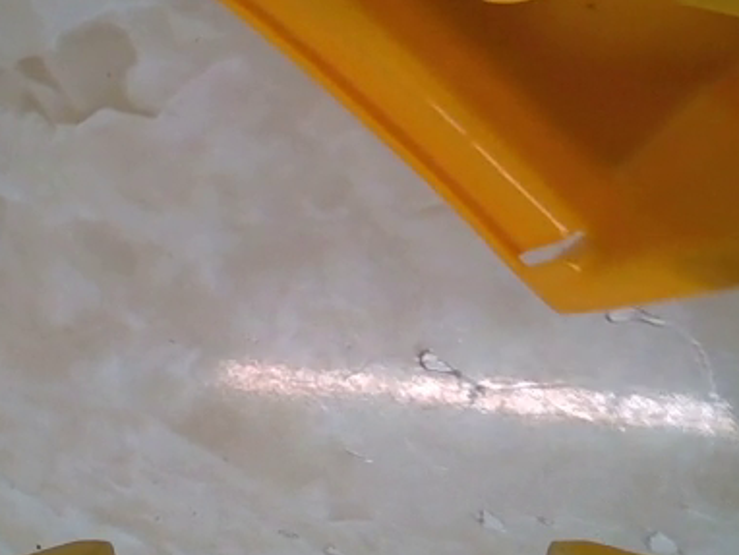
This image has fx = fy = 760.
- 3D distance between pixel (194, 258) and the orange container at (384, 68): 10 cm
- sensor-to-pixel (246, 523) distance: 26 cm
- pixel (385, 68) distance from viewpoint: 15 cm
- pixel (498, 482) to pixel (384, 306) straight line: 6 cm
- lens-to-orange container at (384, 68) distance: 15 cm
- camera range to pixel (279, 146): 21 cm
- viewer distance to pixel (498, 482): 22 cm
